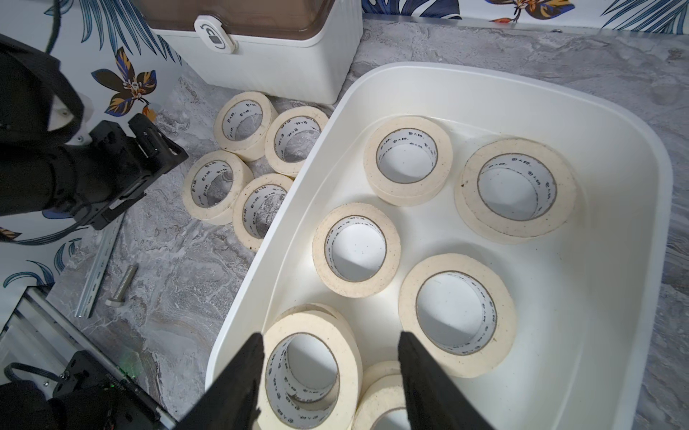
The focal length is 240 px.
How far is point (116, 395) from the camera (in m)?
0.360
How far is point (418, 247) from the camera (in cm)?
32.7
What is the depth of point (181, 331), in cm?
37.2
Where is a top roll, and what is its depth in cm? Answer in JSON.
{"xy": [398, 142], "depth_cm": 37.8}
